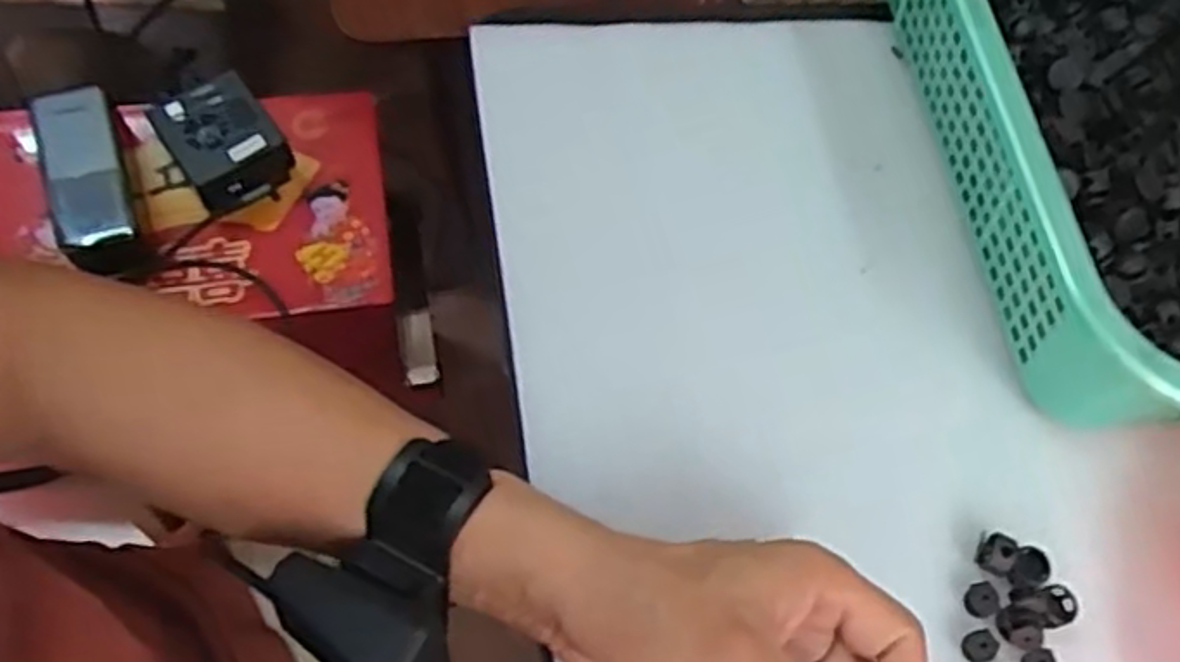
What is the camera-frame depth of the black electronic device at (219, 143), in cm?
77.8
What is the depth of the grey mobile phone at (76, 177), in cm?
74.6
